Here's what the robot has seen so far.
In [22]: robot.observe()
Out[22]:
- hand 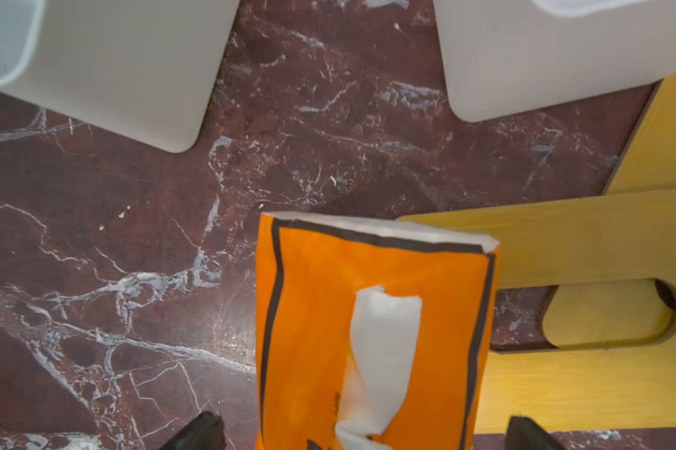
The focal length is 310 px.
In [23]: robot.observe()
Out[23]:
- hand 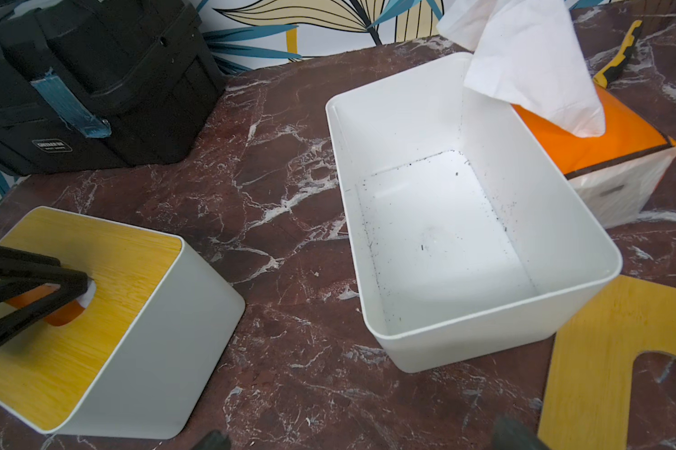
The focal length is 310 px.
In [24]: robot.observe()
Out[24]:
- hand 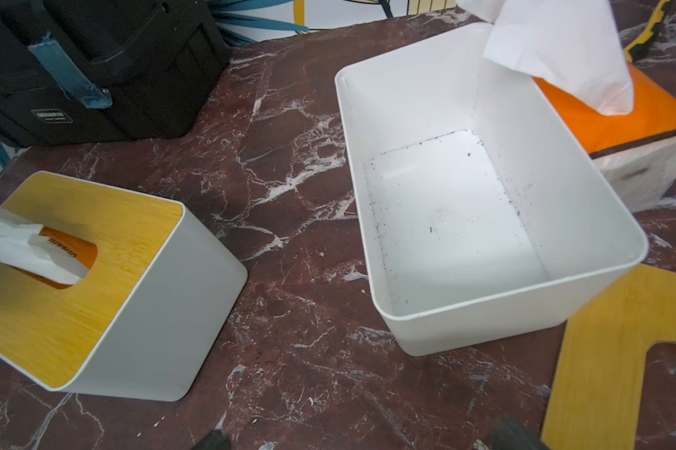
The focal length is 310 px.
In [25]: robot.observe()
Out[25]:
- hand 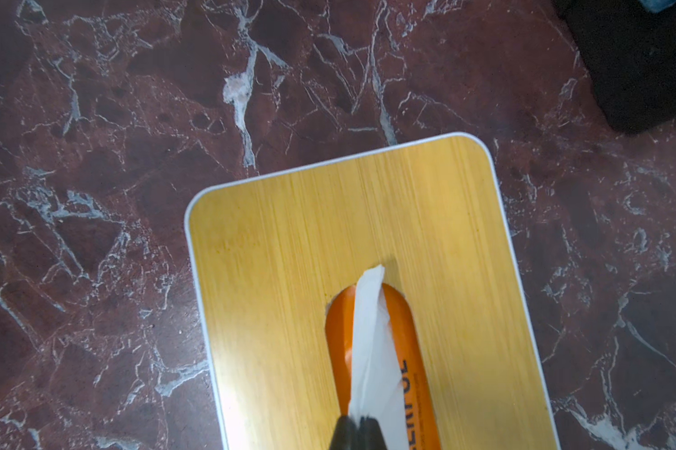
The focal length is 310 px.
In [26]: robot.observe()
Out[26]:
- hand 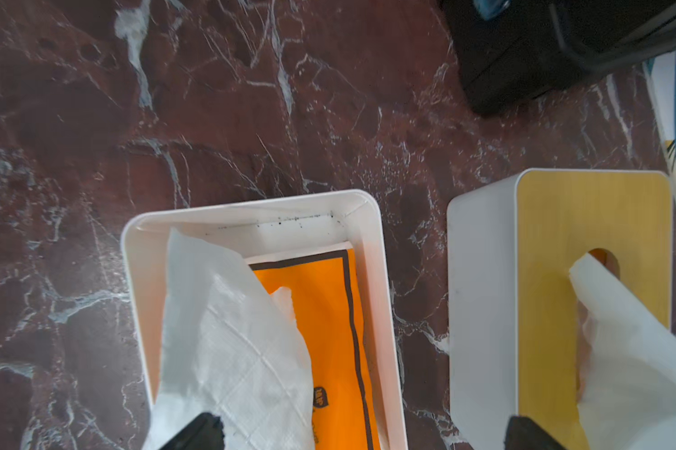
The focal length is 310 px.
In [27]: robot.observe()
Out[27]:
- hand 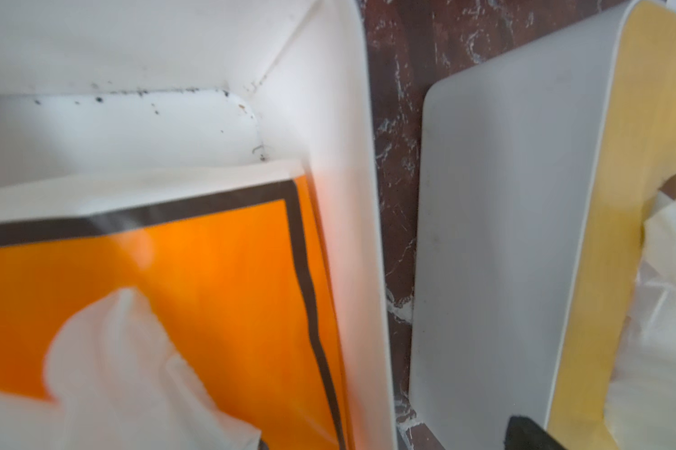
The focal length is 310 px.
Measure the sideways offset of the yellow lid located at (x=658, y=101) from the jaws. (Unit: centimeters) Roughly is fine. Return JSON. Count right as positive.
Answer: {"right_cm": 10}
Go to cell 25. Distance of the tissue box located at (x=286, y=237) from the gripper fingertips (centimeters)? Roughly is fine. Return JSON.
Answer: {"value_cm": 7}
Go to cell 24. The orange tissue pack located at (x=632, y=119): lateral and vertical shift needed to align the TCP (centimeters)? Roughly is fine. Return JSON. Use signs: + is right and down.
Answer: {"right_cm": 16, "down_cm": -8}
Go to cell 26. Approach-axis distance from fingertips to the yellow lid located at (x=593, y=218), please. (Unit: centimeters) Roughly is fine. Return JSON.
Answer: {"value_cm": 13}
